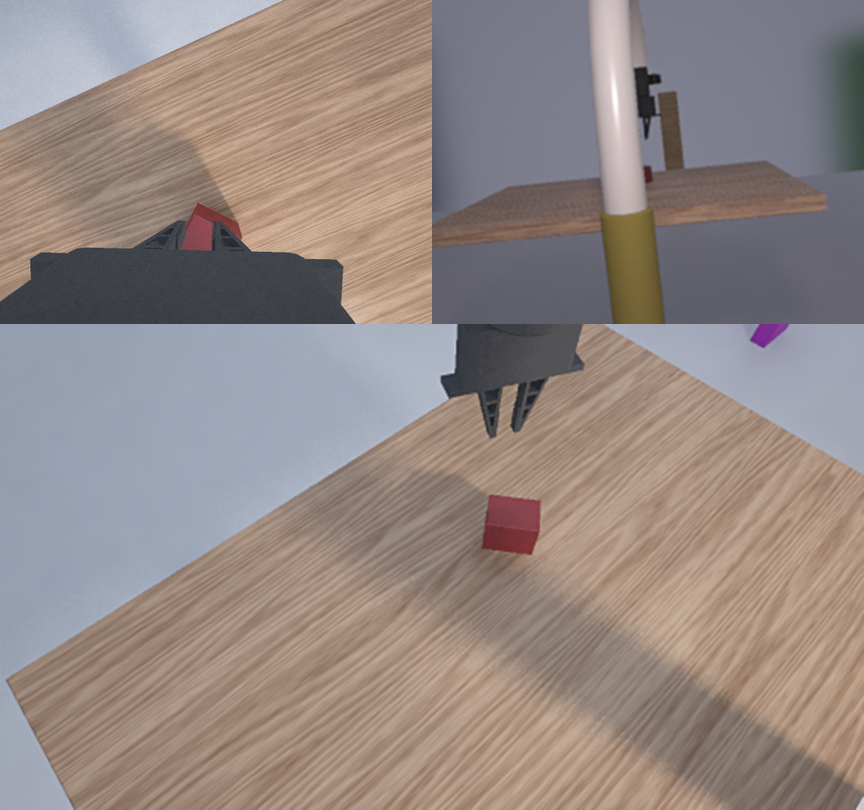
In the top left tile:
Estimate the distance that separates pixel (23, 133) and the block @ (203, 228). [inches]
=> 8.3 inches
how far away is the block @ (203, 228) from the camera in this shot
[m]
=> 0.209 meters
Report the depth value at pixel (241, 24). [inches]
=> 9.2 inches
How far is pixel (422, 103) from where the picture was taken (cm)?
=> 24.0 centimeters
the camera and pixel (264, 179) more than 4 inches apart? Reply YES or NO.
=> YES
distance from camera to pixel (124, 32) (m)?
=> 1.021 meters
